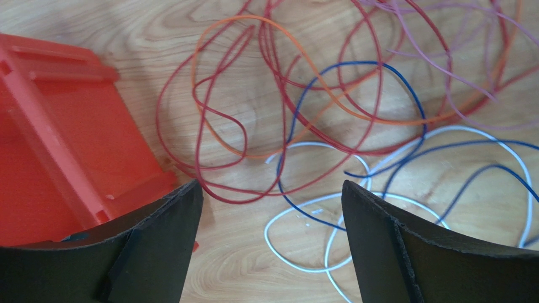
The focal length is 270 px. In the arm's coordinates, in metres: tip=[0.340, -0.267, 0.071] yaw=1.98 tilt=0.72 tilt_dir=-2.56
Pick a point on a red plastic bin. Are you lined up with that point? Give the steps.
Red plastic bin: at (83, 174)
Going straight down, the gripper lands at: (284, 166)
Gap right in the picture ≈ -0.099 m
Gap up in the picture ≈ 0.008 m, after correcting for the viewing angle (in raw pixels, the point is below the landing spot)
Picture right, in the arm's axes = (cos(yaw), sin(yaw)) = (cos(1.98), sin(1.98)) = (-0.398, 0.917)
Picture up, in the arm's axes = (-sin(yaw), cos(yaw)) = (-0.917, -0.398)
Move = gap right · picture right + gap up · picture up = -0.099 · (-0.398, 0.917) + 0.008 · (-0.917, -0.398) = (0.032, -0.094) m
New position = tip + move = (0.340, -0.267) + (0.032, -0.094) = (0.372, -0.361) m
Distance to move = √(0.032² + (-0.094)²) = 0.099 m
Lined up (within 0.02 m)? 0.099 ≥ 0.02, so no
